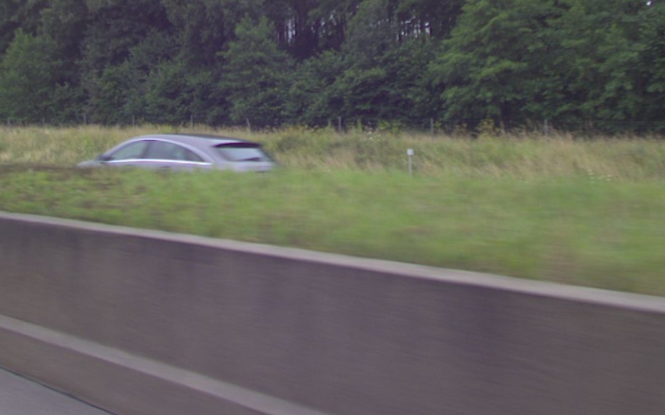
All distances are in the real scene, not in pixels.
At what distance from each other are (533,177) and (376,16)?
40316 millimetres

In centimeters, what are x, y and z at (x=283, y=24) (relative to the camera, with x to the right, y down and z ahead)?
(-440, -1602, 6335)

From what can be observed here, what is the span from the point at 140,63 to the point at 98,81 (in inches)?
200

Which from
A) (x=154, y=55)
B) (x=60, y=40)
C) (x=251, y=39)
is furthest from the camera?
(x=60, y=40)

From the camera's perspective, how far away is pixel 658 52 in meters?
31.8

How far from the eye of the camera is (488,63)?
35.6 m

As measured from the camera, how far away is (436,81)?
127 feet

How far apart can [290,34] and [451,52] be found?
67.3 ft

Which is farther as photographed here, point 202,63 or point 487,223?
point 202,63

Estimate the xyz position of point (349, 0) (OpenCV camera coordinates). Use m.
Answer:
(1.22, -14.56, 51.30)

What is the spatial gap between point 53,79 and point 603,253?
76.4 metres

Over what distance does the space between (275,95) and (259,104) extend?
129 cm

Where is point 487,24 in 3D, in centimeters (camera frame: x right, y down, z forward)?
(742, -860, 3501)

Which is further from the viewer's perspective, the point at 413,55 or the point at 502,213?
the point at 413,55

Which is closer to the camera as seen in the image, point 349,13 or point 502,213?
point 502,213

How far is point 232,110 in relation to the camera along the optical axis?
50.7 metres

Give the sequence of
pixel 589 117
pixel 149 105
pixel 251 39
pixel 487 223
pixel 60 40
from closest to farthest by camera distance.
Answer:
pixel 487 223
pixel 589 117
pixel 251 39
pixel 149 105
pixel 60 40

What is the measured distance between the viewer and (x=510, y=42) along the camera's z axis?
36.7 metres

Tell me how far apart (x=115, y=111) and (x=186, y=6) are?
11.3 m

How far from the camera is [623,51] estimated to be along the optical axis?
3179cm

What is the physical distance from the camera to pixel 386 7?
4789 centimetres

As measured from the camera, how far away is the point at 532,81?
39.9m

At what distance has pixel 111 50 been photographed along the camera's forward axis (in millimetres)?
62792
